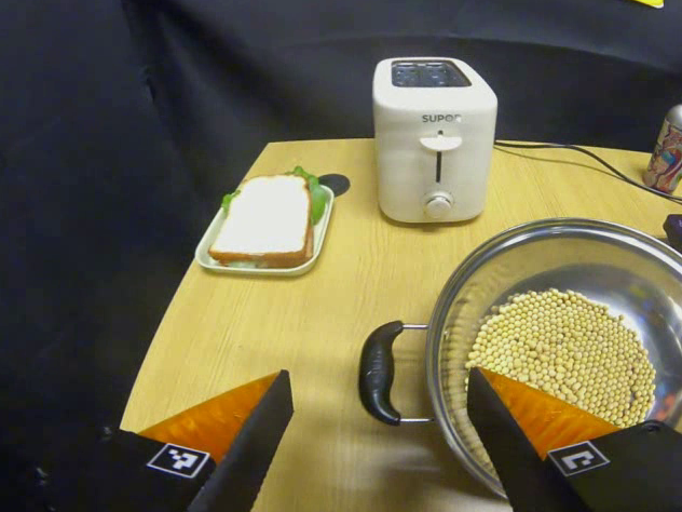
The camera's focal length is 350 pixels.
Find the depth of the steel pot at column 614, row 255.
Options: 232 millimeters | 47 millimeters | 80 millimeters | 136 millimeters
232 millimeters
Find the depth of the wooden table at column 302, row 292.
Options: 514 millimeters | 186 millimeters | 309 millimeters | 112 millimeters
309 millimeters
Find the depth of the spot at column 567, row 355.
Options: 131 millimeters | 225 millimeters
225 millimeters
Find the depth of the white toaster at column 434, row 142.
Options: 279 millimeters | 168 millimeters
279 millimeters
